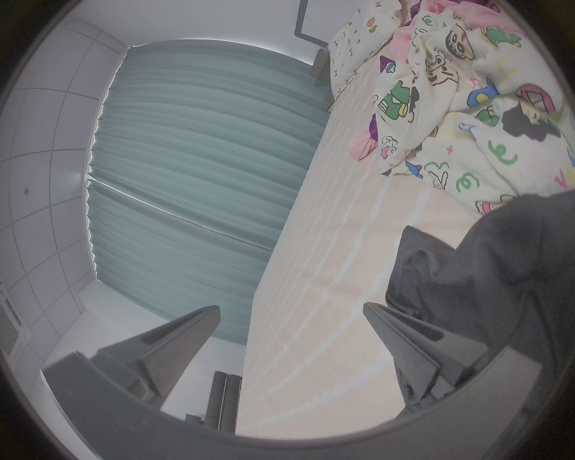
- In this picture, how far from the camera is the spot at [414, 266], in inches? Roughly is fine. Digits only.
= 5
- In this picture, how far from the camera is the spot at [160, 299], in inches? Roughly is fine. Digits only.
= 59
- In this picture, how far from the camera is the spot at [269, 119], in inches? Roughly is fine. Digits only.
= 43
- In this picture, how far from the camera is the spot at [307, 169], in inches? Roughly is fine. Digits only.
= 49
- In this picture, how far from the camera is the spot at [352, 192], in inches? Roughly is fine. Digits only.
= 12
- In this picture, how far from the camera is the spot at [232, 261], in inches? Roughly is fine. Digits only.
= 58
